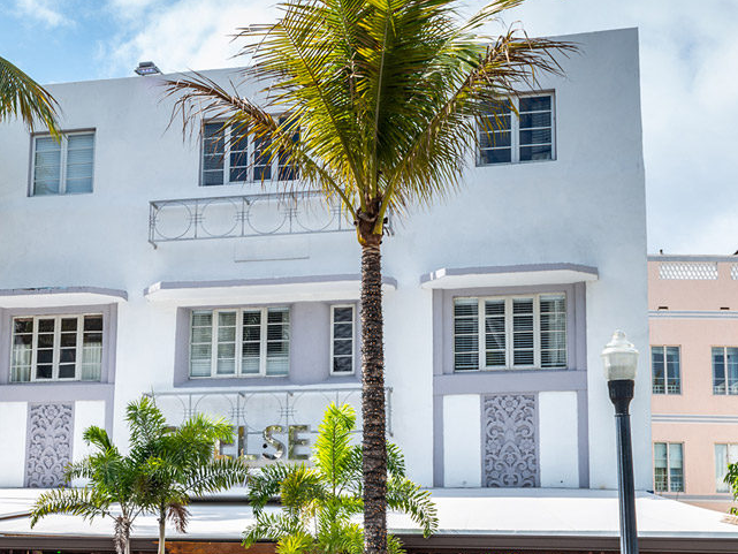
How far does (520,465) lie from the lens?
1574 centimetres

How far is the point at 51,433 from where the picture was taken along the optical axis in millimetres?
16955

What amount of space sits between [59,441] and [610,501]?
26.3 ft

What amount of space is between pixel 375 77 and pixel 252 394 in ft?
24.5

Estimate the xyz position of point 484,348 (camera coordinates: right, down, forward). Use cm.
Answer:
(160, 100, 1621)

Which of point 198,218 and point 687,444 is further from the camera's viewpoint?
point 687,444

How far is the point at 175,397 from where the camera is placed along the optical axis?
54.0 feet

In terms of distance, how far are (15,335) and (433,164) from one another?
9510 millimetres

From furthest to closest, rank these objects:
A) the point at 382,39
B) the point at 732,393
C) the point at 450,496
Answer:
the point at 732,393 → the point at 450,496 → the point at 382,39

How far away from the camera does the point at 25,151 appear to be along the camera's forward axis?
18014 mm

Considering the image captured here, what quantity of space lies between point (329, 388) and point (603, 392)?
3691 millimetres

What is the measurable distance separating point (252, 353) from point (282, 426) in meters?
1.39

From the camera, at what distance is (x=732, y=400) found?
27839 mm

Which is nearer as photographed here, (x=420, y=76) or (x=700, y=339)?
(x=420, y=76)

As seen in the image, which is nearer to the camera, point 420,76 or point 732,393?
point 420,76

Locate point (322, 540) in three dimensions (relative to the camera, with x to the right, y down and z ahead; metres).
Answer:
(-0.48, 2.77, 12.02)

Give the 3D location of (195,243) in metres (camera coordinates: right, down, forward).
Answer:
(-2.58, -0.49, 16.98)

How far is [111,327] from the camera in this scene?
56.1ft

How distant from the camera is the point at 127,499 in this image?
41.7ft

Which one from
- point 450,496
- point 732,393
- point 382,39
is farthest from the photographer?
point 732,393

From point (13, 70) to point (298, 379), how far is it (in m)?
5.95

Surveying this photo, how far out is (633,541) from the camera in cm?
929

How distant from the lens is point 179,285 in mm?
16568
